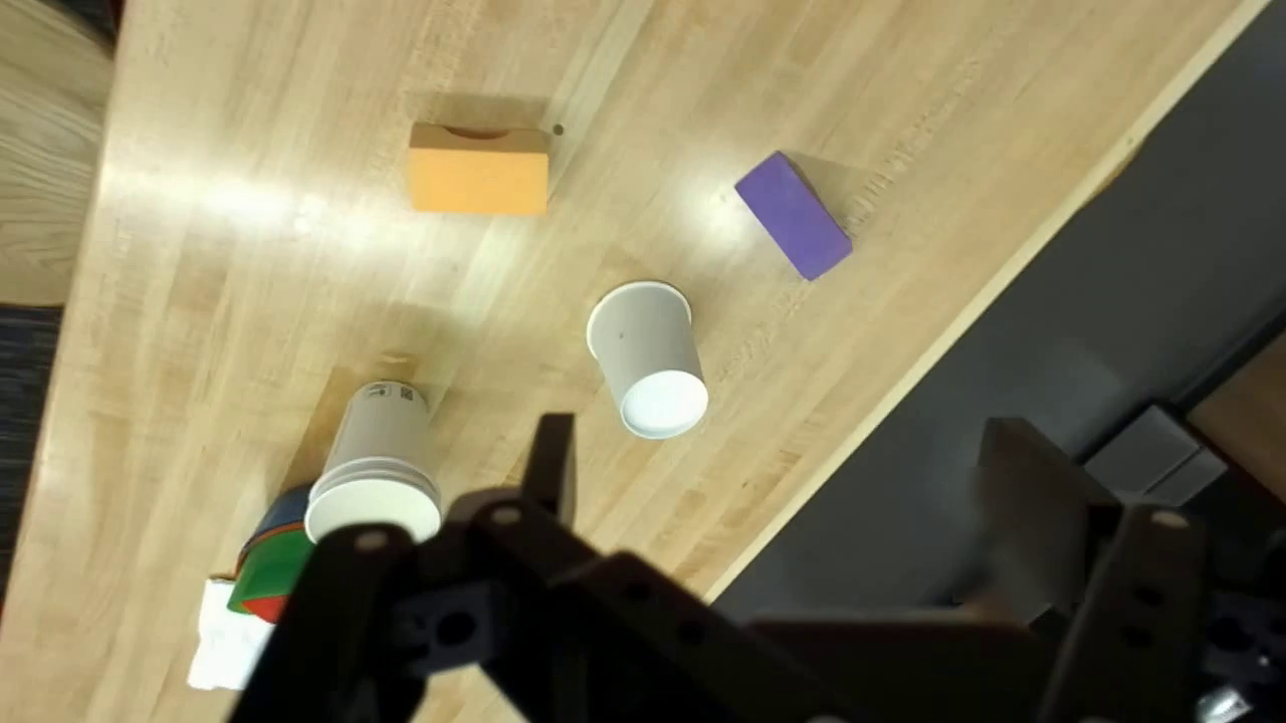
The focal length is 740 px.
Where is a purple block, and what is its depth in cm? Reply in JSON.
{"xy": [775, 192], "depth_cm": 48.8}
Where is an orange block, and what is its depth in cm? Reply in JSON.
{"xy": [475, 169], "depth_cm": 41.1}
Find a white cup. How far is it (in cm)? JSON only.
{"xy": [640, 339], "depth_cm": 48.2}
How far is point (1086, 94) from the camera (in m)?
0.516
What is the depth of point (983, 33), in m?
0.472
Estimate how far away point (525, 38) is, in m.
0.409
